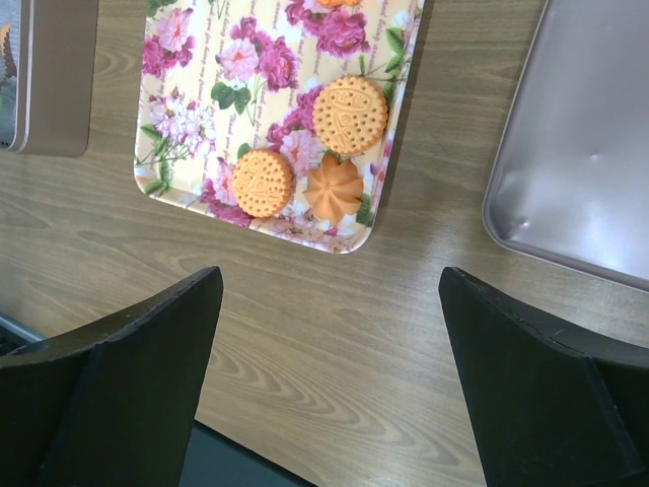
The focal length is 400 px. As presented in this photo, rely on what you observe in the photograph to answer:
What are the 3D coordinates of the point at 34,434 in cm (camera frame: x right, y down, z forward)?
(-4.7, 3.0, 6.3)

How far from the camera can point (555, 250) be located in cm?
21.5

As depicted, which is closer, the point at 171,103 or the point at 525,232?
the point at 525,232

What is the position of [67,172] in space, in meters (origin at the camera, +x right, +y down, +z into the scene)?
(-0.260, -0.074, 0.389)

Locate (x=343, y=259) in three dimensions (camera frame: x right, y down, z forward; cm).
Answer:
(0.9, 0.8, 27.2)

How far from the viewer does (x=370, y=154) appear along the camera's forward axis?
251mm

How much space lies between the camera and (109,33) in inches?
13.44

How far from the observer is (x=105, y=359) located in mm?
79

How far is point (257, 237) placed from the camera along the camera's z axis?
0.986 ft

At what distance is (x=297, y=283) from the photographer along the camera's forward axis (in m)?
0.290

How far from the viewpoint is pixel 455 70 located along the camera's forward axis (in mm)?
227

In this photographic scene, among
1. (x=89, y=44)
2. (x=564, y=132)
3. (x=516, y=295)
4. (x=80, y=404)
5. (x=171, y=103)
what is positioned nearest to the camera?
(x=80, y=404)

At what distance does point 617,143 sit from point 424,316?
0.139 meters

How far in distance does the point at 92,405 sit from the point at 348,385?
0.226 meters

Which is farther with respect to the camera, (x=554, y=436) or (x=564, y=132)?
(x=564, y=132)

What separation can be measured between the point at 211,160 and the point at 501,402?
0.267m

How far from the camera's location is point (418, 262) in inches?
9.86

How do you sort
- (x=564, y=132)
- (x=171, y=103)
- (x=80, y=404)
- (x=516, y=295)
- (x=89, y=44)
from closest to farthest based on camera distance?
(x=80, y=404)
(x=564, y=132)
(x=516, y=295)
(x=171, y=103)
(x=89, y=44)

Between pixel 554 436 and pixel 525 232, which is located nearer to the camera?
pixel 554 436

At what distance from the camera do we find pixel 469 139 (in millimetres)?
228

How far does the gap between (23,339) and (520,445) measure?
54.1 centimetres

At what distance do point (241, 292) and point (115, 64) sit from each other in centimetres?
23.0

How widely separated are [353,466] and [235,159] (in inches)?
9.57
